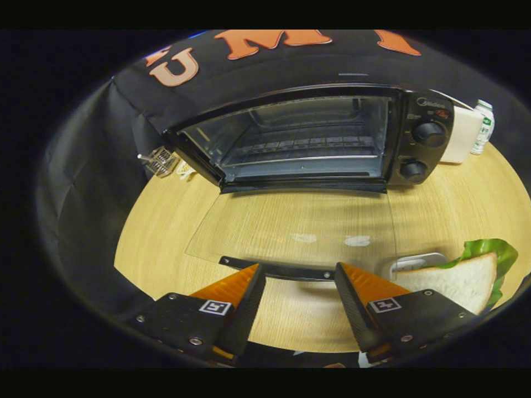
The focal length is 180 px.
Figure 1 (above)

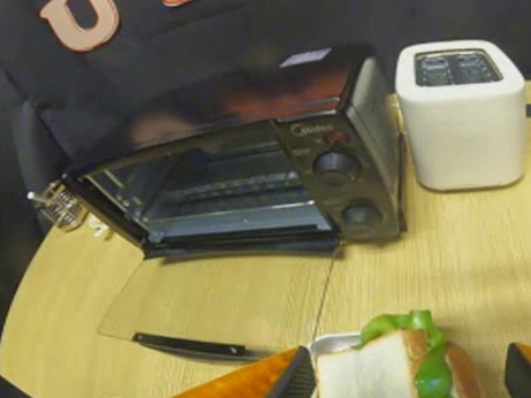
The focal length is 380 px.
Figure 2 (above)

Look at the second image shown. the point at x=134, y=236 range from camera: 51.3 cm
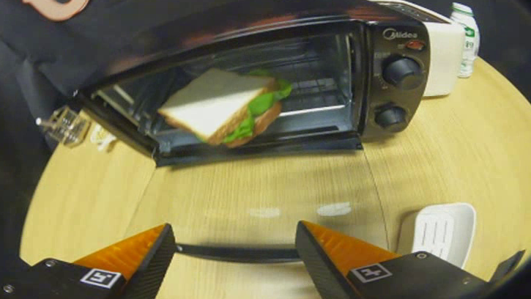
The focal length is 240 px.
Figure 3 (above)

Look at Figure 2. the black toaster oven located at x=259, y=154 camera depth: 54.9 cm
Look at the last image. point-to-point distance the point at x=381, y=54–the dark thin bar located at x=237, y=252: 27.2 cm
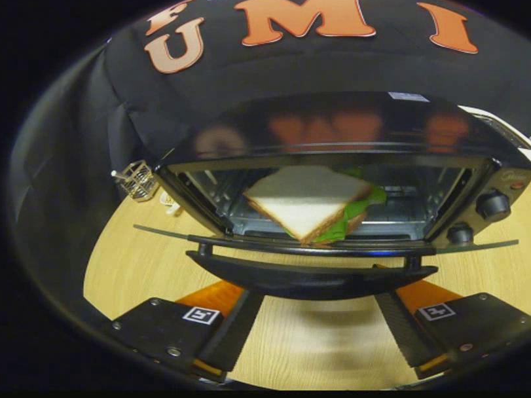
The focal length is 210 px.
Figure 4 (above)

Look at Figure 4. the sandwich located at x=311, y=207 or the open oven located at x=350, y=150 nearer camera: the open oven
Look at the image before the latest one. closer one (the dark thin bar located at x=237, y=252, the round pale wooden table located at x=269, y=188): the dark thin bar
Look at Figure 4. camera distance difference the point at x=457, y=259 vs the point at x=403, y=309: 12.7 cm
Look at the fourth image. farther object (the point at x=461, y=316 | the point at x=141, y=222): the point at x=141, y=222
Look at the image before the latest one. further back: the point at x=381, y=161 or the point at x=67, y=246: the point at x=67, y=246
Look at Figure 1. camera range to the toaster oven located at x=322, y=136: 33.3 cm
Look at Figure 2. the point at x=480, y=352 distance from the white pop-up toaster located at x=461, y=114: 24.7 cm
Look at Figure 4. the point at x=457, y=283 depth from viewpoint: 17.9 cm
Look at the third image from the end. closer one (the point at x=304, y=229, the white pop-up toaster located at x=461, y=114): the white pop-up toaster located at x=461, y=114
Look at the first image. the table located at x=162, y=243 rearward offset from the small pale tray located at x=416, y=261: 25.3 cm
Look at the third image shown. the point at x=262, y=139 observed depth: 30.7 cm
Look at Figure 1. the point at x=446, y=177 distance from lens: 19.7 cm
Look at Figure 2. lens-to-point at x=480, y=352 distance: 25.0 cm
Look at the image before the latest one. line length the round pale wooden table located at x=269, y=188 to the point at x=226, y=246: 9.8 cm
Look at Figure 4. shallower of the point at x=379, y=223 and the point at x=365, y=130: the point at x=365, y=130
